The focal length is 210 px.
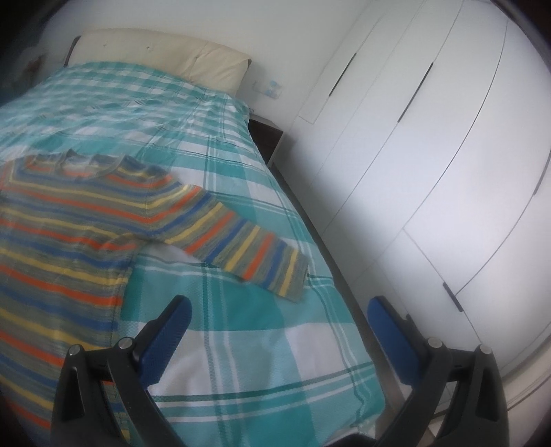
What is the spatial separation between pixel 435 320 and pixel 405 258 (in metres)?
0.31

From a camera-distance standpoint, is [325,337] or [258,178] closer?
[325,337]

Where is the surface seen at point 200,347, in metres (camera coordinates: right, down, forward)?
(-0.079, 0.114, 0.186)

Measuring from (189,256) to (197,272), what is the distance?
0.03m

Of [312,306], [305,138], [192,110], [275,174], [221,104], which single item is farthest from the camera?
[275,174]

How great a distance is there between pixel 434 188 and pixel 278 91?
157.1 cm

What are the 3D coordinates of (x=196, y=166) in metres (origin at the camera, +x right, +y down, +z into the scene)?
(-0.184, -0.158, 0.434)

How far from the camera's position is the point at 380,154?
978mm

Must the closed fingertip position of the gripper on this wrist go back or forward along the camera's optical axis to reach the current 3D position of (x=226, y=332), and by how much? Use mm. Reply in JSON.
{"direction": "forward", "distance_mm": 83}

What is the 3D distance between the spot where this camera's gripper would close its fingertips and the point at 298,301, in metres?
0.18

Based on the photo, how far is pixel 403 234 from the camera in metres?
0.83

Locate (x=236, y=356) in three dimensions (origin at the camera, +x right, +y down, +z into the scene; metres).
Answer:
(-0.045, 0.128, 0.196)

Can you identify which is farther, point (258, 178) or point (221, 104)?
point (221, 104)

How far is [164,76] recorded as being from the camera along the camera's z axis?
97.7cm

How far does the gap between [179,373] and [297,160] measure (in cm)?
173.1

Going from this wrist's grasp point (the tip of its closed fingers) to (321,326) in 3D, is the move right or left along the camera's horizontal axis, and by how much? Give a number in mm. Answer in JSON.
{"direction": "right", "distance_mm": 59}

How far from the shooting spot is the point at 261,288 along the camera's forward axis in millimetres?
285

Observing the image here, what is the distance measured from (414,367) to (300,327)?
0.716 feet

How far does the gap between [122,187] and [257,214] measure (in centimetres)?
25.8

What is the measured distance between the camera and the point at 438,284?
0.65 metres

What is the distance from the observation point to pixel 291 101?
1.70 metres

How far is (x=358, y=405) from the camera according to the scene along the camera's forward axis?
0.19 metres

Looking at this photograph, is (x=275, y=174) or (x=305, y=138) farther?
(x=275, y=174)

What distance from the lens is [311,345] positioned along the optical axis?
0.797ft

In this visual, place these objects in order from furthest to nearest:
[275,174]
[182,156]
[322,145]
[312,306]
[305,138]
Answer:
1. [275,174]
2. [305,138]
3. [322,145]
4. [182,156]
5. [312,306]

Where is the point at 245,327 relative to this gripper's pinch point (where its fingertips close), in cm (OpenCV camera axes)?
(-3.9, 7.0, 10.0)

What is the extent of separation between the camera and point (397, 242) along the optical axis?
2.799ft
